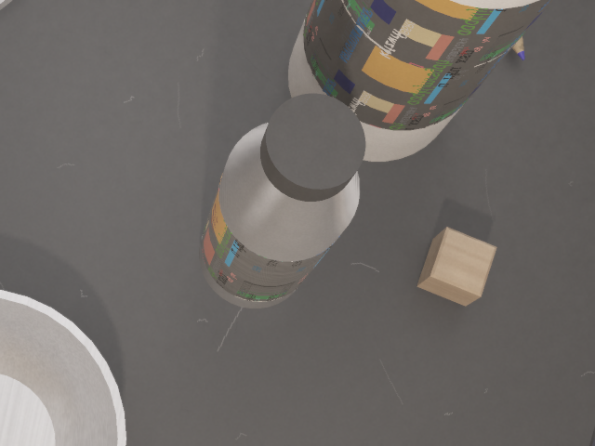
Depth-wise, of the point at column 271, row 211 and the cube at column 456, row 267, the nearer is the point at column 271, row 211.
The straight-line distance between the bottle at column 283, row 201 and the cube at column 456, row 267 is 5in.
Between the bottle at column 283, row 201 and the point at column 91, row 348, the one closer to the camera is the bottle at column 283, row 201.
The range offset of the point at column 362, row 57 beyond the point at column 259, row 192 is 2in.
